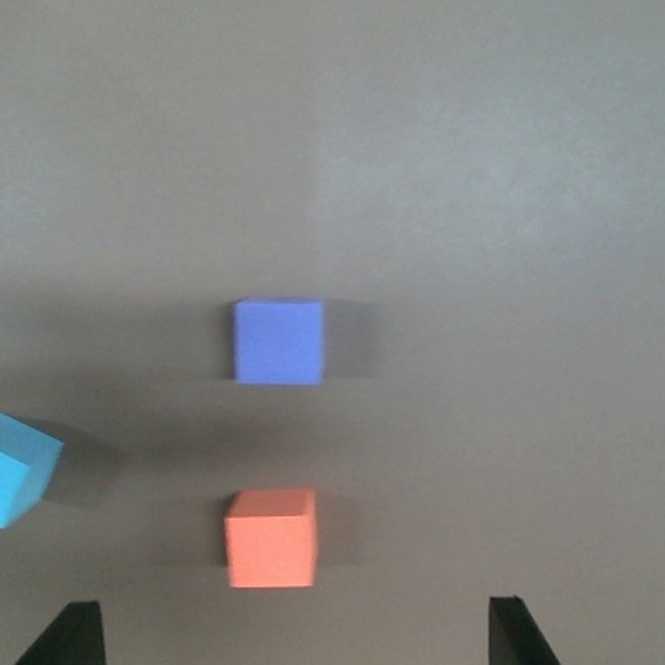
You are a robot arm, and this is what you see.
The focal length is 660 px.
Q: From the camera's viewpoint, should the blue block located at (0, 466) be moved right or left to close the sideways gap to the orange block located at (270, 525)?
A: right
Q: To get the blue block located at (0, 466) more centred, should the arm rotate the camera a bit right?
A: no
